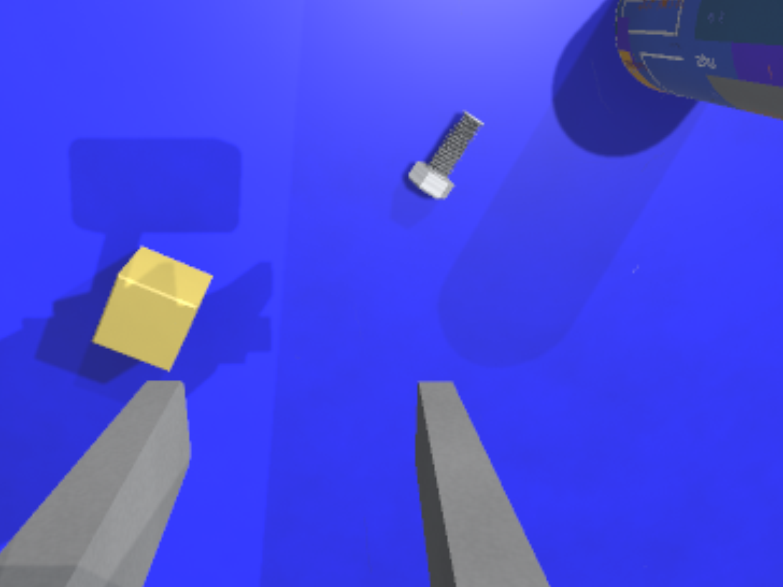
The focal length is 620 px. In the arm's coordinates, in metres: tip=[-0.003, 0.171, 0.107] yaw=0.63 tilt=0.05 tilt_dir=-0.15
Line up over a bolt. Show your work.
Bolt: pixel (446, 160)
Spot straight below the gripper: (325, 163)
Gap right in the picture ≈ 0.056 m
Gap up in the picture ≈ 0.004 m
Picture right, in the arm's axes = (cos(yaw), sin(yaw)) = (cos(0.63), sin(0.63)) = (0.808, 0.589)
Picture up, in the arm's axes = (-sin(yaw), cos(yaw)) = (-0.589, 0.808)
Move = gap right * picture right + gap up * picture up = 0.056 * (0.808, 0.589) + 0.004 * (-0.589, 0.808) = (0.043, 0.036) m
New position = tip + move = (-0.003, 0.171) + (0.043, 0.036) = (0.040, 0.207) m
Length of the move = sqrt(0.043^2 + 0.036^2) = 0.056 m
Lined up to begin with (within 0.02 m)? 0.056 >= 0.02, so no
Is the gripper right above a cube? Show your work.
Cube: pixel (151, 308)
Spot straight below the gripper: (325, 163)
Gap right in the picture ≈ -0.078 m
Gap up in the picture ≈ -0.058 m
Picture right, in the arm's axes = (cos(yaw), sin(yaw)) = (cos(0.63), sin(0.63)) = (0.808, 0.589)
Picture up, in the arm's axes = (-sin(yaw), cos(yaw)) = (-0.589, 0.808)
Move = gap right * picture right + gap up * picture up = -0.078 * (0.808, 0.589) + (-0.058) * (-0.589, 0.808) = (-0.029, -0.093) m
New position = tip + move = (-0.003, 0.171) + (-0.029, -0.093) = (-0.032, 0.078) m
Length of the move = sqrt((-0.029)^2 + (-0.093)^2) = 0.097 m
Lined up (within 0.02 m)? 0.097 >= 0.02, so no
